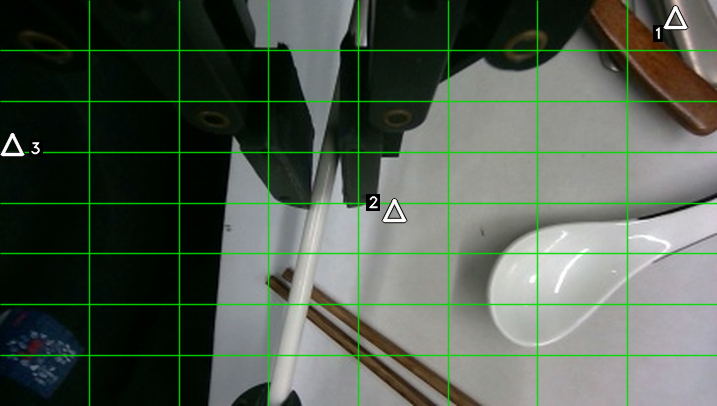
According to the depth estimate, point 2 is 15 cm from the camera.
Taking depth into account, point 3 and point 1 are 28 cm apart.
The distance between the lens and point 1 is 14 cm.
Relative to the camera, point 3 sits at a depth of 17 cm.
